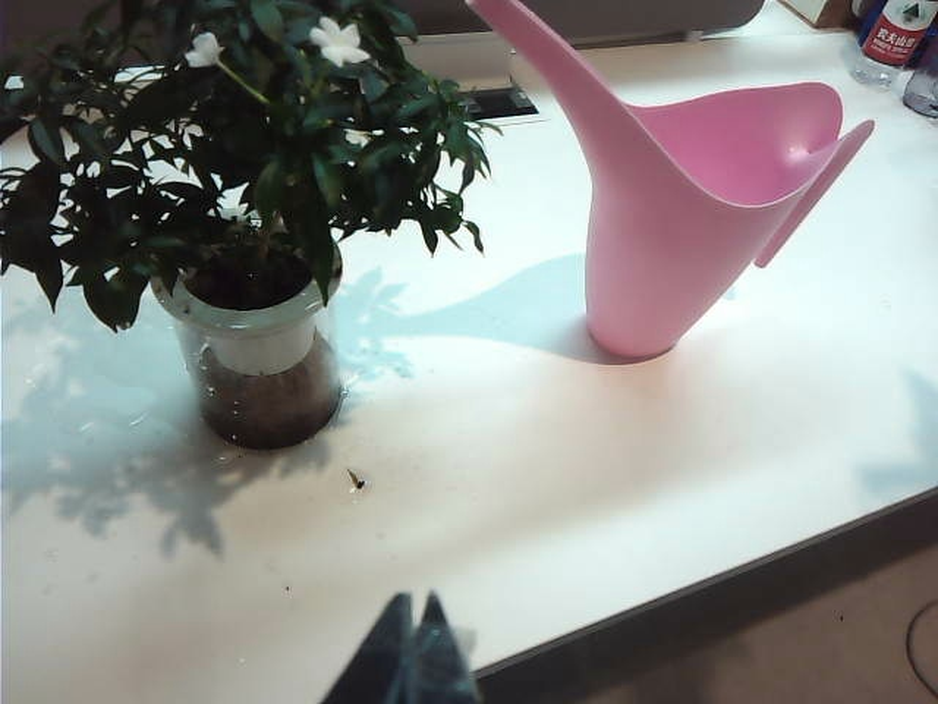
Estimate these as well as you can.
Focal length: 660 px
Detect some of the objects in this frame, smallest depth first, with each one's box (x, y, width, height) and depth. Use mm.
- pink watering can: [466, 0, 408, 359]; 408 mm
- plastic water bottle: [852, 0, 86, 87]; 936 mm

